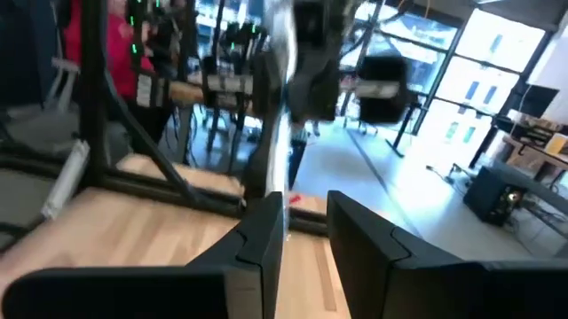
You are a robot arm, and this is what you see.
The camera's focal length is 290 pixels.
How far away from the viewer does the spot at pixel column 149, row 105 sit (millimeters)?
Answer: approx. 1643 mm
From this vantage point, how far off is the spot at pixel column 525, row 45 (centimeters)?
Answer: approx. 408.8 cm
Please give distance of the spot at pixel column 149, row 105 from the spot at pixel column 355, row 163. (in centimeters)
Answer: approx. 231.3 cm
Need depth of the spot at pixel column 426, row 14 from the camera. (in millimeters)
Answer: approx. 4035 mm
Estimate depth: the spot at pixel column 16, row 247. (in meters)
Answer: approx. 0.449 m
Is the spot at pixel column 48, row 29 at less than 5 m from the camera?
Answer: yes
